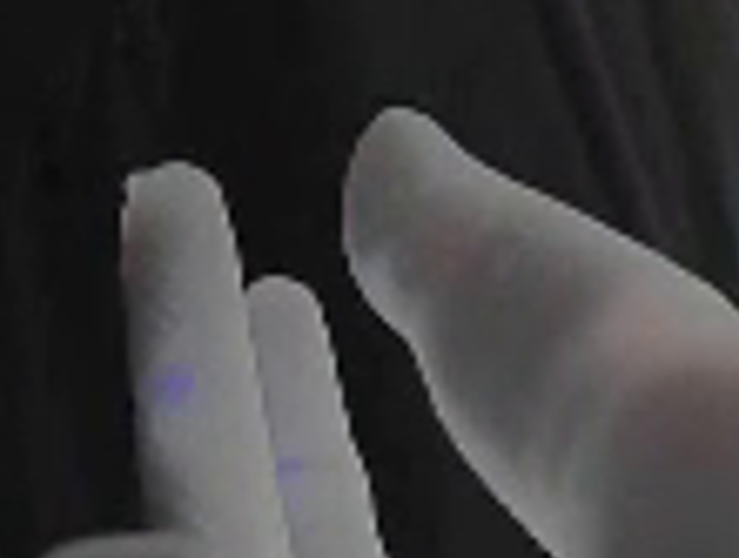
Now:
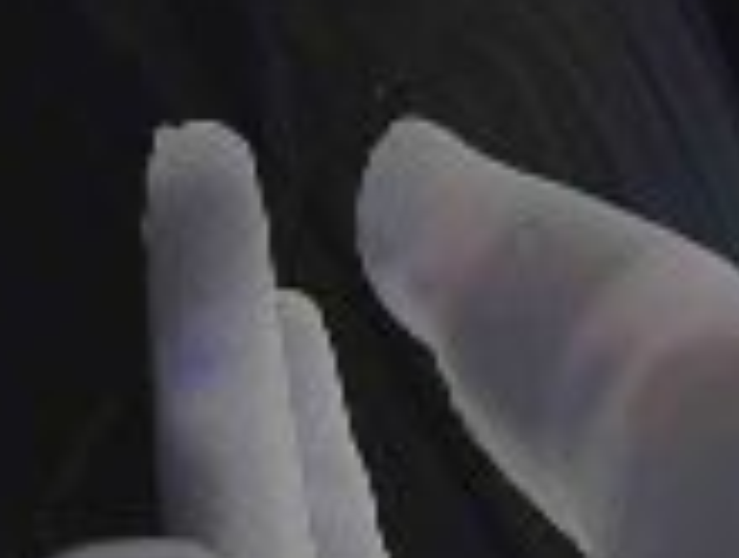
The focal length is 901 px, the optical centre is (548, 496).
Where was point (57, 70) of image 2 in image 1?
out of view
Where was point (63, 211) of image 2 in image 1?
out of view
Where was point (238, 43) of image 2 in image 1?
out of view
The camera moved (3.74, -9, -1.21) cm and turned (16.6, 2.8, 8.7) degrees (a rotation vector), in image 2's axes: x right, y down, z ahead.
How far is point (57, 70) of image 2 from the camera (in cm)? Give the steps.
Match in image 1: out of view, so can't triangulate
Depth by eye ≈ 73.5 cm
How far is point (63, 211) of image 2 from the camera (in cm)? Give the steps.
Match in image 1: out of view, so can't triangulate
Depth by eye ≈ 72.7 cm
